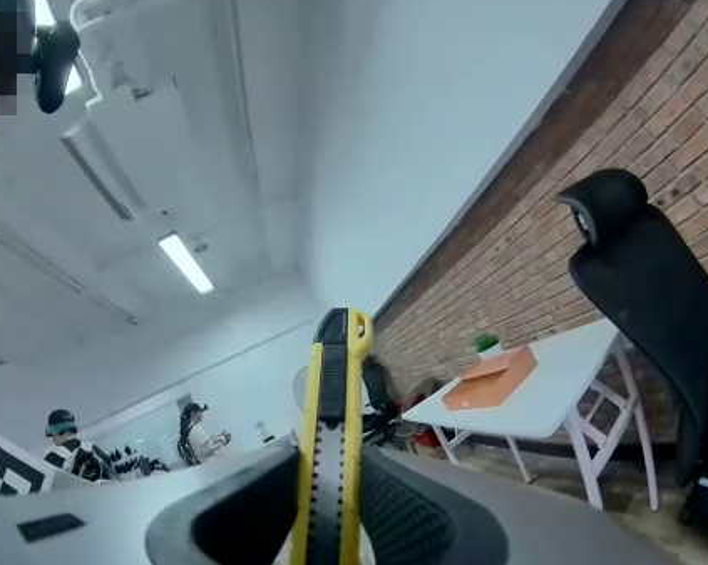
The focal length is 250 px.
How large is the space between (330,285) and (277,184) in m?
1.354

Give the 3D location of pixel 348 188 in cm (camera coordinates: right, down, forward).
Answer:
(-3.2, -73.7, 195.5)

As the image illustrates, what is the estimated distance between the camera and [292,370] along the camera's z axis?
3589 mm

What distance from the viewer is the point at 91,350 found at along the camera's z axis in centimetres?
293.7

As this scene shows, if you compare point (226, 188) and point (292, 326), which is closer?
point (226, 188)

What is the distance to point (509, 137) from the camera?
0.828m

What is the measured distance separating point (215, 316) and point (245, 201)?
2030mm

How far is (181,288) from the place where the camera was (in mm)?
3426

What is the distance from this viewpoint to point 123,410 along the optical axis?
9.053 ft

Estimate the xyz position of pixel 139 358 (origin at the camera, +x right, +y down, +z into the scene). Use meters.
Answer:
(-3.483, 1.130, 3.143)

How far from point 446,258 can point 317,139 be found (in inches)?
57.78

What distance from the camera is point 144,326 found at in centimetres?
337.1

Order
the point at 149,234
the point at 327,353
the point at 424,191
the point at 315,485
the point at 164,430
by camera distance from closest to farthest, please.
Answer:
the point at 315,485 < the point at 327,353 < the point at 424,191 < the point at 149,234 < the point at 164,430

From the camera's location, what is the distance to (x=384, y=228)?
1765 millimetres

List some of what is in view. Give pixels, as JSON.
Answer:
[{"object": "flat orange box", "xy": [492, 383]}]

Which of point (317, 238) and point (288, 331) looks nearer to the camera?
point (317, 238)

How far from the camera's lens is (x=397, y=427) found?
8.758ft

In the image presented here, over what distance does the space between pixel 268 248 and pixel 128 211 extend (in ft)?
6.966
